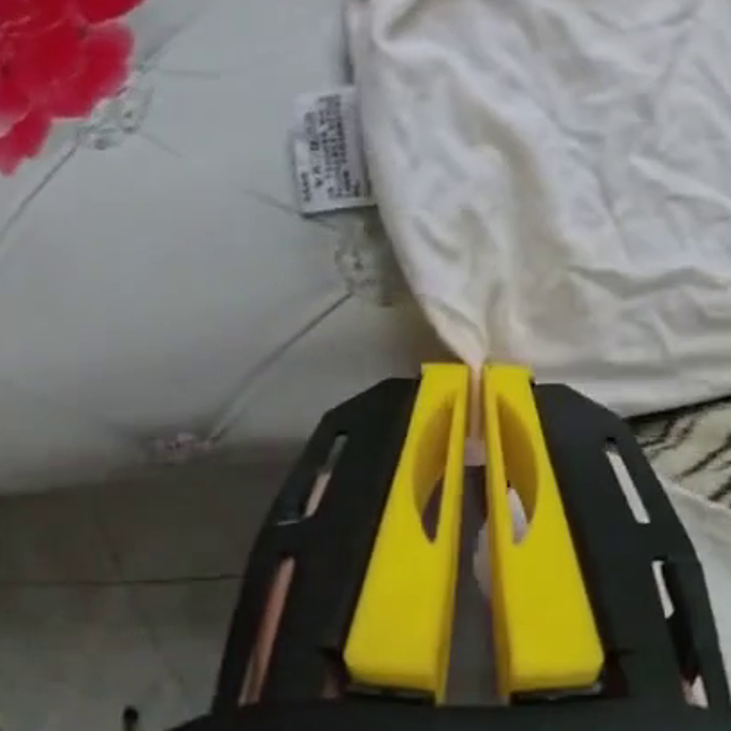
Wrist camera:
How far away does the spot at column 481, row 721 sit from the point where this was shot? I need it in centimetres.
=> Approximately 4.8 centimetres
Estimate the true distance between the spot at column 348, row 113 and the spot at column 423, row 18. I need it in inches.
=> Approximately 2.1 inches
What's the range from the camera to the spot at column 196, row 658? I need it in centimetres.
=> Approximately 136.3 centimetres
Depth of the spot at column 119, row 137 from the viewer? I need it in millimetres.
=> Approximately 205 millimetres
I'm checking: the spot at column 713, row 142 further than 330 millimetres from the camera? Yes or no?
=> No
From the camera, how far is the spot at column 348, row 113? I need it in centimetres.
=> Approximately 19.7 centimetres
